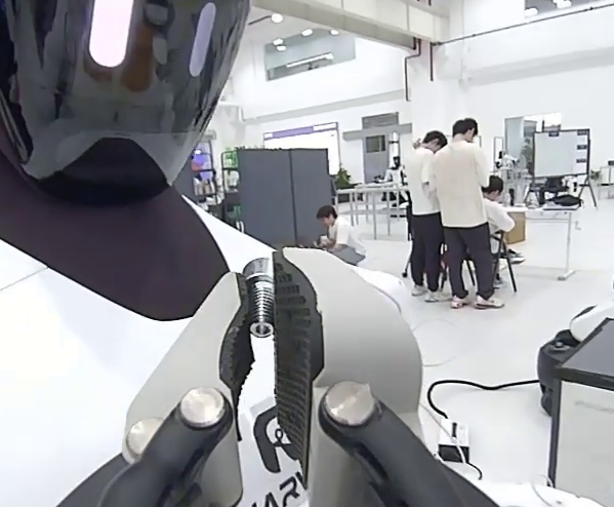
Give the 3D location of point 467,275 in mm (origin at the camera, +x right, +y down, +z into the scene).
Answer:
(1262, 188, 3958)

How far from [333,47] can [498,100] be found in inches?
88.53

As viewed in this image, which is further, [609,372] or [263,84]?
[263,84]

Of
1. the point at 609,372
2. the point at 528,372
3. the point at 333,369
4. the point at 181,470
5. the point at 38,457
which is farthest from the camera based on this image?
the point at 528,372

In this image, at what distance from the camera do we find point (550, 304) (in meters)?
3.497

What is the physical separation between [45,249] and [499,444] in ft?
6.627

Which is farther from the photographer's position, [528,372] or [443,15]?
[443,15]

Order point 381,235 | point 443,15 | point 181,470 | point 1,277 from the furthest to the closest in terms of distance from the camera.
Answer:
point 443,15, point 381,235, point 1,277, point 181,470

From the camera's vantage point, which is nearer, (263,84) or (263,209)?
(263,209)

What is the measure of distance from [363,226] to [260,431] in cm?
554.3

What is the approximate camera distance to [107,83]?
253 mm

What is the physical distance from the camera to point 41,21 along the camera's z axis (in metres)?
0.226

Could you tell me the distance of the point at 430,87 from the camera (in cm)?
667.8

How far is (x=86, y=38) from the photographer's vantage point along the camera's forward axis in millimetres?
236

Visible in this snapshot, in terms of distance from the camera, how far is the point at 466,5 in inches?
259.33

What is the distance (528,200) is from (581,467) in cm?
446.4

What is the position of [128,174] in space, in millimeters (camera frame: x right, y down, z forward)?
(-106, -45, 292)

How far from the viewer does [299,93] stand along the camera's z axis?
605.7 cm

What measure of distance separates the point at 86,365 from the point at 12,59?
14.9 cm

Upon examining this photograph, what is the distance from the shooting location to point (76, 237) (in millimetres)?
270

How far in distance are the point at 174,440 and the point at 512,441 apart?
2.130 metres

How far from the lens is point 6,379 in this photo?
21.2 centimetres

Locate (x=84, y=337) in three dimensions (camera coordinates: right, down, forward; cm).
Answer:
(-10.8, 4.0, 23.3)
